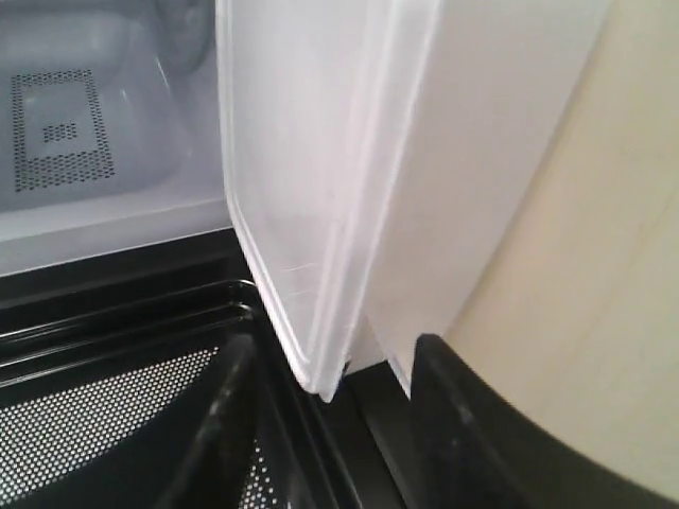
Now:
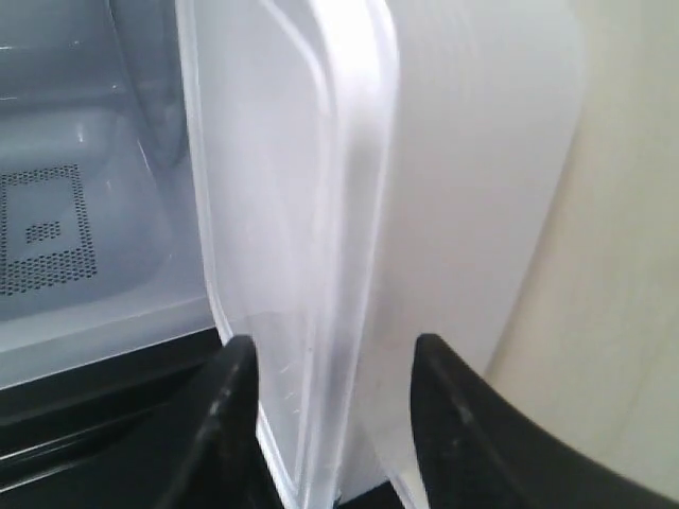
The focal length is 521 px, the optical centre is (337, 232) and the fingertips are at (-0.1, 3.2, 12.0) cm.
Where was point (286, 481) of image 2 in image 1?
[298, 355]
